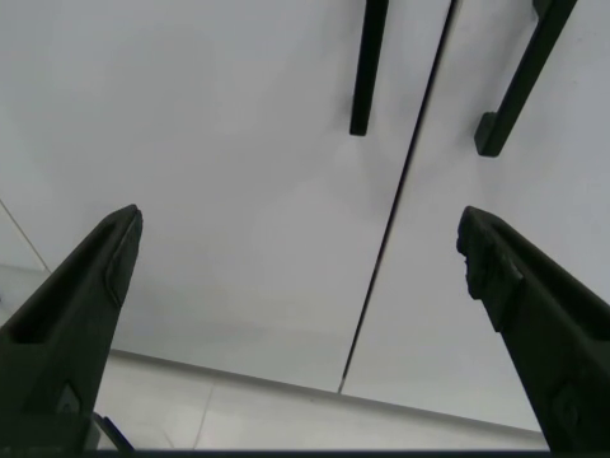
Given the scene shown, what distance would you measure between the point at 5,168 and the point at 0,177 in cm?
1.9

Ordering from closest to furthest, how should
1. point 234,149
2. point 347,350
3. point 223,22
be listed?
point 223,22, point 234,149, point 347,350

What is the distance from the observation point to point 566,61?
239 mm

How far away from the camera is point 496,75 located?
250 mm

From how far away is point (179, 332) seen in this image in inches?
21.89

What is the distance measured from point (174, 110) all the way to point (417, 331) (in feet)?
1.110

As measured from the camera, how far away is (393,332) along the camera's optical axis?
1.548 feet

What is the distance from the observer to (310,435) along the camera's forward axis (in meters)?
0.635

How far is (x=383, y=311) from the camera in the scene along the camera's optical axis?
442mm

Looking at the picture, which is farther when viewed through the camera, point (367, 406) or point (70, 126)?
point (367, 406)

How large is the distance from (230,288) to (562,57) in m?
0.348

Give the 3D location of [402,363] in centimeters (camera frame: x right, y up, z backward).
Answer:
(11.8, -16.6, -52.2)

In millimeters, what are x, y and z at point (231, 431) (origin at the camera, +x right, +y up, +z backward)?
(-113, -312, -630)

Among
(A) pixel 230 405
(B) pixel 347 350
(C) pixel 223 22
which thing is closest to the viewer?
(C) pixel 223 22

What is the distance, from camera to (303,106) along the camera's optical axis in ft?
0.913

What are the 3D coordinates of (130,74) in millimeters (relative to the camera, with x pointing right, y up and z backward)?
(-120, 106, -276)

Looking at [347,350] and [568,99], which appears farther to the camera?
[347,350]

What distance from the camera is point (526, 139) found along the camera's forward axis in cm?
28.0

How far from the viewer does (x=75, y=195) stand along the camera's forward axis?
0.382 metres

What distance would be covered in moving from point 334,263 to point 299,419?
363 mm

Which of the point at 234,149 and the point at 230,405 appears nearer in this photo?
the point at 234,149

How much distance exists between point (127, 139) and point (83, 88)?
48mm

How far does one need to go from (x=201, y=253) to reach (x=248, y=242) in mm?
58
